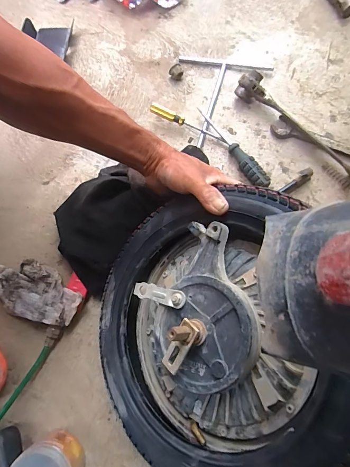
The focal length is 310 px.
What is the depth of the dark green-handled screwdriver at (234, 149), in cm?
54.3
